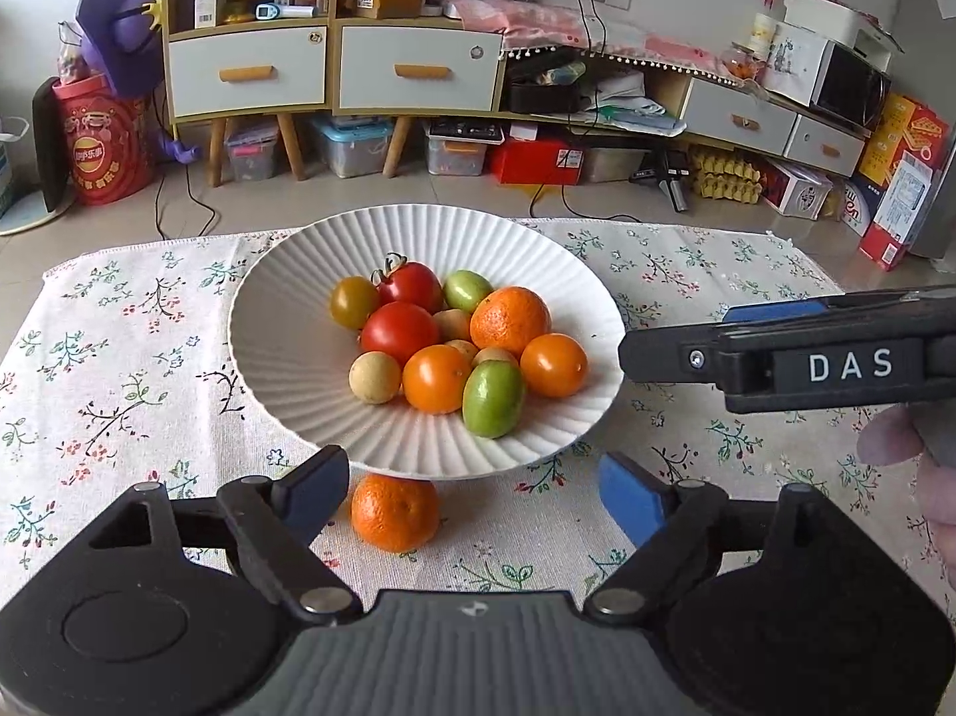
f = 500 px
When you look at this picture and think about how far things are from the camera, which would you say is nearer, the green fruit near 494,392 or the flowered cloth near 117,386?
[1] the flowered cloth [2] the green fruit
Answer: [2]
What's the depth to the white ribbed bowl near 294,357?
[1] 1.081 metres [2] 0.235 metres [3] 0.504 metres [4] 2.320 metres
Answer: [2]
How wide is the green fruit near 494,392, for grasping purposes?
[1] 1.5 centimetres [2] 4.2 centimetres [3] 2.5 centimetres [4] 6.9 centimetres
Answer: [3]
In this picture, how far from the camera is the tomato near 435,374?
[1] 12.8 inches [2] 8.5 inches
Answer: [2]
